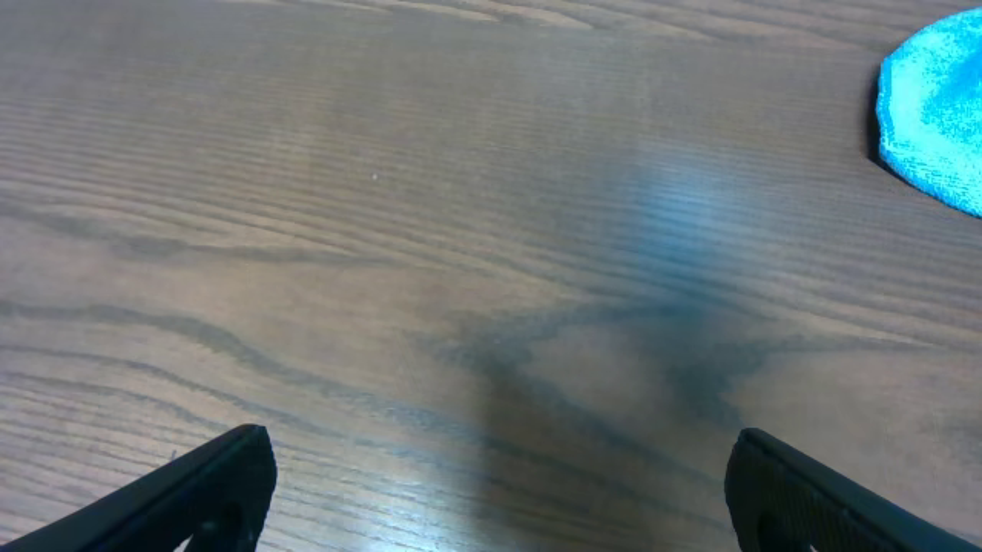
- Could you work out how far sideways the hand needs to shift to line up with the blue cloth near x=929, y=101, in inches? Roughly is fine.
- right 9in
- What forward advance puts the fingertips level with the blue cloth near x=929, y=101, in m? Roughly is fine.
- 0.19m
